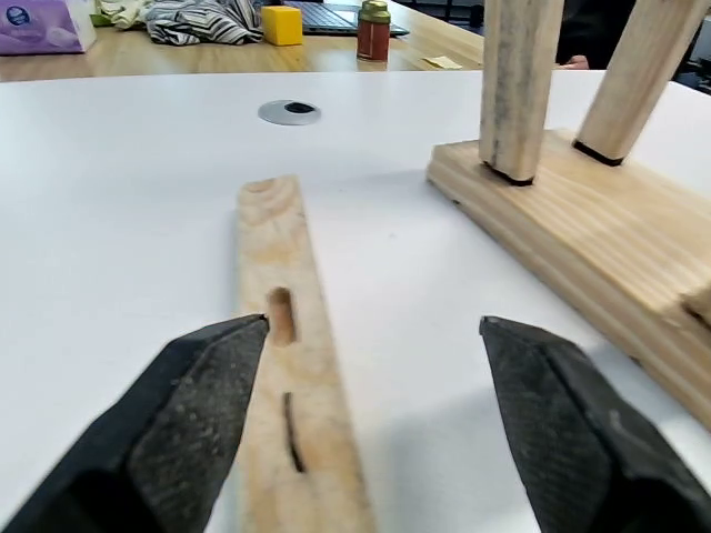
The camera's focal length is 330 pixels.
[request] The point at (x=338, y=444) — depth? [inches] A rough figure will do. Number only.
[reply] 4
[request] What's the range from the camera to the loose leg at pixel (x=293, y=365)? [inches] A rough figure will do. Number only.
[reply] 5
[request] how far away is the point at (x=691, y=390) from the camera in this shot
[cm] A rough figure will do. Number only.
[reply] 15
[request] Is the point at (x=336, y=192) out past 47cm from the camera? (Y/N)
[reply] N.
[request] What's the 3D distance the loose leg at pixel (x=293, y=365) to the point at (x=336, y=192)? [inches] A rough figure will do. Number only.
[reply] 6
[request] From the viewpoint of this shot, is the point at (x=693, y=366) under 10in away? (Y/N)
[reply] Y.
